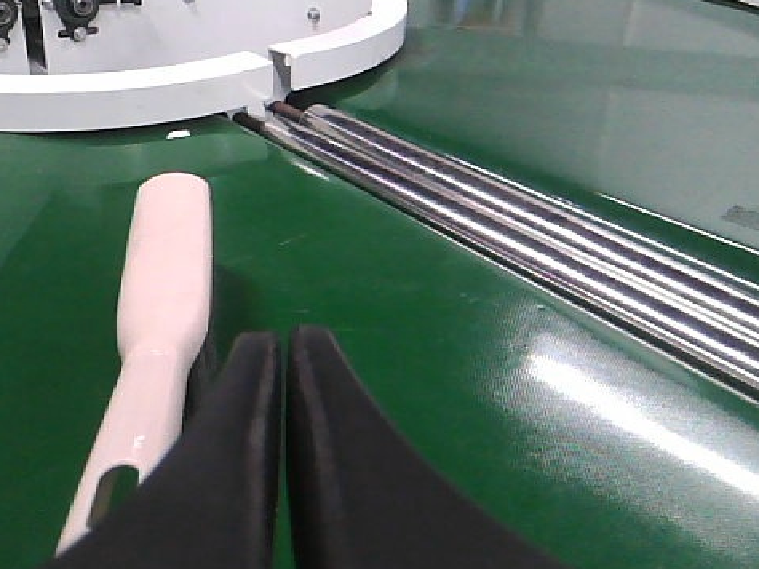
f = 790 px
Is the broom at (168,266) leftward or rightward of the gripper? left
Robot, how far forward along the approach axis is the broom at (168,266) from your fingertips? 7.9 in
